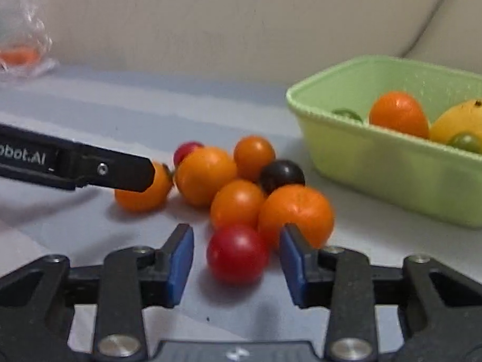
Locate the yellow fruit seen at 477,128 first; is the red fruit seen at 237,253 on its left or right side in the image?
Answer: left
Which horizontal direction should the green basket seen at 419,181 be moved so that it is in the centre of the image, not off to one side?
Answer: left
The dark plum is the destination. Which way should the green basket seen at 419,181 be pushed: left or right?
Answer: left
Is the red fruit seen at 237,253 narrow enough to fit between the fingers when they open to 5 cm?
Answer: Yes.
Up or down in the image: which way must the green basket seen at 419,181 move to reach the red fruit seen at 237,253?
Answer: down
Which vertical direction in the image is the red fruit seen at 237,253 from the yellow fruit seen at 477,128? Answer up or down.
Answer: down
